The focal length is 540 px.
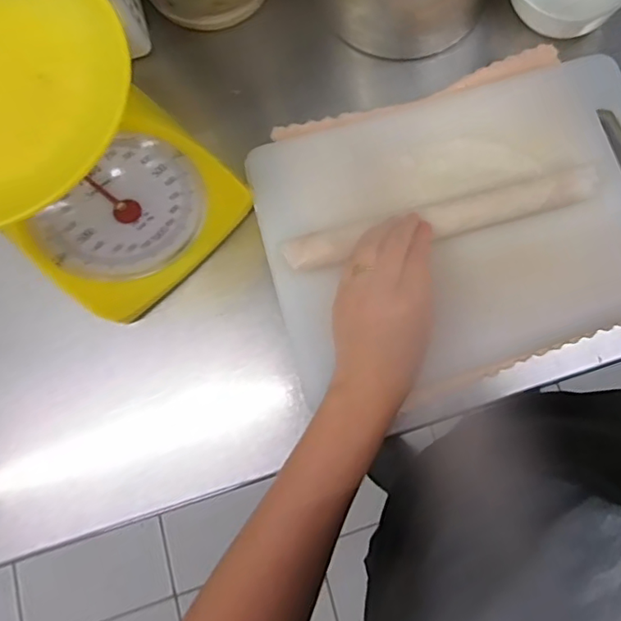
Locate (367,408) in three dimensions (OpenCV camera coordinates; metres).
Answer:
(0.040, 0.059, 0.359)

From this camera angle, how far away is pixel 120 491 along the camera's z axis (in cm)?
44.3

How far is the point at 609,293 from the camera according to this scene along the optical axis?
0.382 metres

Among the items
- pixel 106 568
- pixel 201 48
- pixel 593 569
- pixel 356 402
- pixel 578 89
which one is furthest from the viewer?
pixel 106 568

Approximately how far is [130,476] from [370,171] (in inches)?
11.03

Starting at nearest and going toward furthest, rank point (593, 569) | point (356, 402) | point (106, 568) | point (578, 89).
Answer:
point (593, 569) → point (356, 402) → point (578, 89) → point (106, 568)

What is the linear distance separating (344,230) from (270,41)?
0.238m

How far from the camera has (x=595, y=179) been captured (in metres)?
0.367

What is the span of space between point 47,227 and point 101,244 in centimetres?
3.3

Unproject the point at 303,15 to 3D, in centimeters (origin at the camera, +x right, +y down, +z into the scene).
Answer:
(-0.5, -28.2, 49.5)

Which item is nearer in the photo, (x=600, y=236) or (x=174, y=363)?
(x=600, y=236)

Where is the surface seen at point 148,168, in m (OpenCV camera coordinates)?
(-0.108, -0.103, 0.400)

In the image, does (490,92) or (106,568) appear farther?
(106,568)

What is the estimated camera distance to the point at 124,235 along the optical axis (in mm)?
417

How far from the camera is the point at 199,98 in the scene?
1.735 ft

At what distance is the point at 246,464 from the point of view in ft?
1.404

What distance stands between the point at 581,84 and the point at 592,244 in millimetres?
144

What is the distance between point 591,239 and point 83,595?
56.30 inches

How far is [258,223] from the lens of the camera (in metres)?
0.425

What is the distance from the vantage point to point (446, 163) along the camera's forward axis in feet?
1.364

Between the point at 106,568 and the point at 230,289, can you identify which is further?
the point at 106,568

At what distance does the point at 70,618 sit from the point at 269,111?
4.291ft

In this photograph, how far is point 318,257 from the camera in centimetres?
39.4
